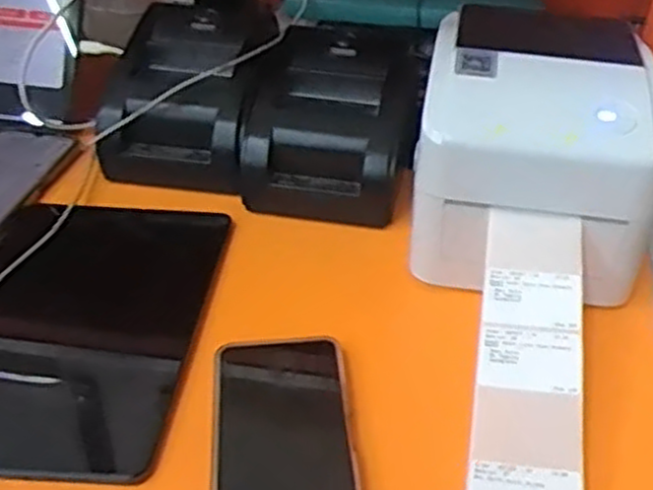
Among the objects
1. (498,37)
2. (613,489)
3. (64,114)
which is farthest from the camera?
(64,114)

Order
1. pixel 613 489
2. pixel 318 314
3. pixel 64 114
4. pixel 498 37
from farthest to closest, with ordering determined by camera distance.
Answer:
pixel 64 114
pixel 318 314
pixel 498 37
pixel 613 489

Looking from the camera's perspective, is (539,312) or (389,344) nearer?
(539,312)

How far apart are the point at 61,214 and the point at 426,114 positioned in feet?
1.021

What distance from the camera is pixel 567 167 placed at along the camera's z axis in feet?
1.640

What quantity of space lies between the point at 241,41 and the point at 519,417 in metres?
0.423

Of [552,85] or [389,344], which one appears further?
[389,344]

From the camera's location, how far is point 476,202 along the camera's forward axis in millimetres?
526

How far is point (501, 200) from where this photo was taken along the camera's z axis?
0.521 metres

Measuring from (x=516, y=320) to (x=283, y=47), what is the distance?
1.113ft

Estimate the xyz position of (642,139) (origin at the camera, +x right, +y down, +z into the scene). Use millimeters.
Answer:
(208, -69, 494)

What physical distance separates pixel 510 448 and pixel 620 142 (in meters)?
0.209

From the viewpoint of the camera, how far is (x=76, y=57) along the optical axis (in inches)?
29.02

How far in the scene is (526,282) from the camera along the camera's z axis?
49.9 centimetres

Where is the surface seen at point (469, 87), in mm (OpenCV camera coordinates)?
(98, -108, 525)

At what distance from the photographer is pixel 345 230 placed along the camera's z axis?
2.108 ft

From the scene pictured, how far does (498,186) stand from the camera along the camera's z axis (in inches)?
20.34

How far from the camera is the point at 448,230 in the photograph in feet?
1.788

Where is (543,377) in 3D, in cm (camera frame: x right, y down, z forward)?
(13.0, 7.9, 46.2)

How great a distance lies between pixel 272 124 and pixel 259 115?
0.013 m

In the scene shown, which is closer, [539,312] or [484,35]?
[539,312]

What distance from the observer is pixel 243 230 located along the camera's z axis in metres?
0.642
